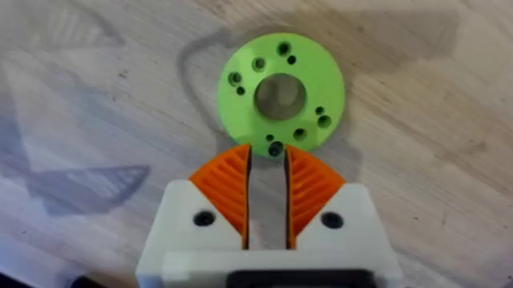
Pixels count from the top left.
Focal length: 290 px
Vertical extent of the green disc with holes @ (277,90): 2 cm.
